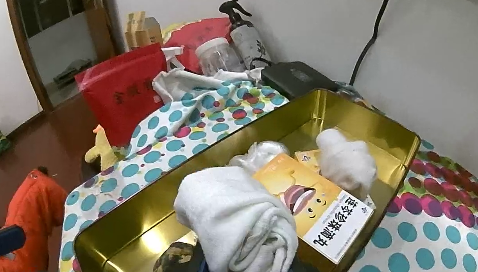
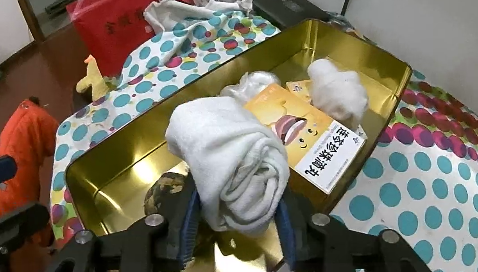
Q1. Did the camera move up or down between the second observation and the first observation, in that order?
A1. up

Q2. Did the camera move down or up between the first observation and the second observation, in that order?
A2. down

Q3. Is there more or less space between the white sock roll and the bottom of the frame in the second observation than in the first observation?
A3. more

